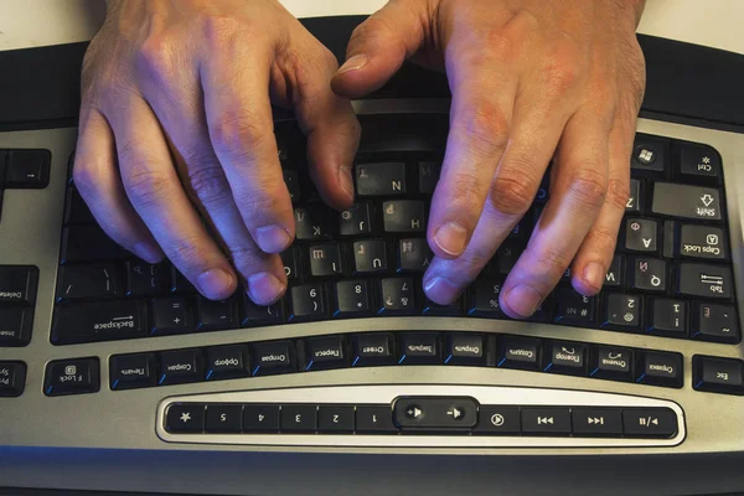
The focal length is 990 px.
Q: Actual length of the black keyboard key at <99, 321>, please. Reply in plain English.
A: 3.8 cm end to end.
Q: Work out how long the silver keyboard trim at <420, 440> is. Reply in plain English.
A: Estimated 20.8 cm.
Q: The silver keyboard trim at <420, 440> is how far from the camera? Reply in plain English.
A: Roughly 39.4 cm.
